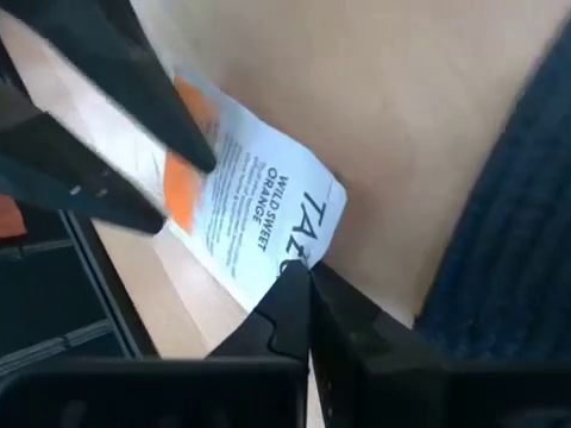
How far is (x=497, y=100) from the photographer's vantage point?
0.083 metres

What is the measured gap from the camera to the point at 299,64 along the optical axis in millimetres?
115

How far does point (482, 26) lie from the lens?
0.270 ft

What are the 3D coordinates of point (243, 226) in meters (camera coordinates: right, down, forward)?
(-0.015, 0.004, 0.136)

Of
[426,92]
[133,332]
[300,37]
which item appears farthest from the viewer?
[133,332]

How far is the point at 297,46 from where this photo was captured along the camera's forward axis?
0.114 m

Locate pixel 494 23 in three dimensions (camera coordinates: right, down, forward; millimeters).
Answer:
(44, -40, 81)

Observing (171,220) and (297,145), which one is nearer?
(297,145)

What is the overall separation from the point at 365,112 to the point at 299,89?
2.4cm

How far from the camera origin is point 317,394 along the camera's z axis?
0.131 m

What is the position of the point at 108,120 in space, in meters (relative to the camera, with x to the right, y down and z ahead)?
(-0.093, -0.049, 0.199)

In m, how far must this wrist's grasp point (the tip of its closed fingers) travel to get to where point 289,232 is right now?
0.020

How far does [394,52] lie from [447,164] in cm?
3.1

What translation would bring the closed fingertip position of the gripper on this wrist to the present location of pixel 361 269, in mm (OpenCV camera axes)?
(14, -2, 3)

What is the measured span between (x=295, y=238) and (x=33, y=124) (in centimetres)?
8.4

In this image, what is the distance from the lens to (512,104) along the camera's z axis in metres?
0.081

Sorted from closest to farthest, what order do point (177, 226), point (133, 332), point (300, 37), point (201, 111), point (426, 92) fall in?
point (426, 92) → point (300, 37) → point (201, 111) → point (177, 226) → point (133, 332)

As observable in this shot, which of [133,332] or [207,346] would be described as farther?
[133,332]

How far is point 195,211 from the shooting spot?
0.503 feet

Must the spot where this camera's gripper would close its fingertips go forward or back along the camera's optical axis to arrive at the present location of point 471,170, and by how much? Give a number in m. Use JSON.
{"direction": "back", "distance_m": 0.021}

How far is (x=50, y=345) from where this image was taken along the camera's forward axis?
5.608ft

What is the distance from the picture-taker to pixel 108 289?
0.225m

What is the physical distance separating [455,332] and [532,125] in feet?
0.164

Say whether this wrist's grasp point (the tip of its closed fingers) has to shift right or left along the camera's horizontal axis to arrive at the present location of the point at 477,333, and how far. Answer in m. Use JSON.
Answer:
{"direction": "right", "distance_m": 0.037}

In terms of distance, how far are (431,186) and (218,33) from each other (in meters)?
0.092

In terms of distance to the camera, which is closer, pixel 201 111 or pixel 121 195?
pixel 121 195

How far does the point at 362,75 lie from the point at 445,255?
5.1 cm
